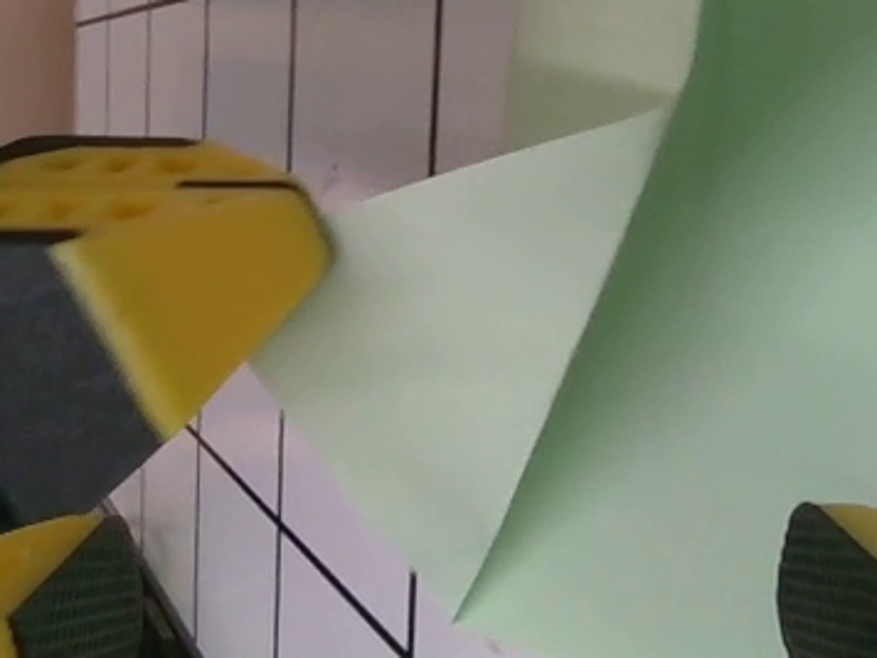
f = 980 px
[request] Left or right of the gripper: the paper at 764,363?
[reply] Right, as far as I can tell.
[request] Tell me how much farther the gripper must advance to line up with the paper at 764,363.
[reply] The paper at 764,363: 6.6 cm.
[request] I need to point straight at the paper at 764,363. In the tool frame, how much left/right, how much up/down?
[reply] You'd move 5.3 cm right and 2.5 cm down.
